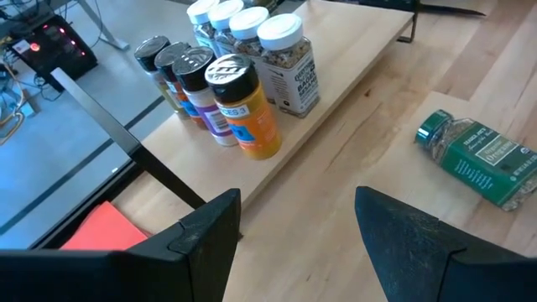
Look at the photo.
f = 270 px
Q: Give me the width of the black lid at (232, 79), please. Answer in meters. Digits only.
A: 0.040
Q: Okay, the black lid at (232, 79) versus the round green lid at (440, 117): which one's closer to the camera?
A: black lid
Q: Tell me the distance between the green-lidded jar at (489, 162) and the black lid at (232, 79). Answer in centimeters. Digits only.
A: 23.8
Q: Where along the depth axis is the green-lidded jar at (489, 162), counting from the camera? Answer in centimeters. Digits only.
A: 23.9
